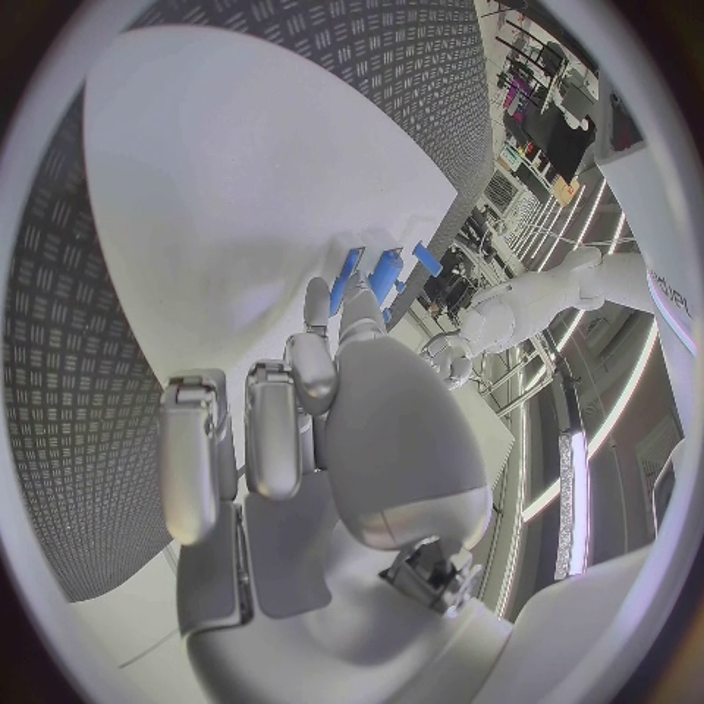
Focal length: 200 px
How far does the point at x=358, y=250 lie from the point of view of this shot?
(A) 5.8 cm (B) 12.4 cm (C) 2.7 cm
B
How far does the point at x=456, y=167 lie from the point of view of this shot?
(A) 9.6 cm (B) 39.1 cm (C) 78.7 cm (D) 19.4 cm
D
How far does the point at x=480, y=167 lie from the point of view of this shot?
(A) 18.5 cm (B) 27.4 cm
B
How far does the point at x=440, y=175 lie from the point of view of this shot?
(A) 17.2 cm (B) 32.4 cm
A
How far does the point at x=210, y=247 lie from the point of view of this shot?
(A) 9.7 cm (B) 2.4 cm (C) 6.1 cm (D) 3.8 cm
C
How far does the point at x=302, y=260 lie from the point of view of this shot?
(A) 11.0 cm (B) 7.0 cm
A
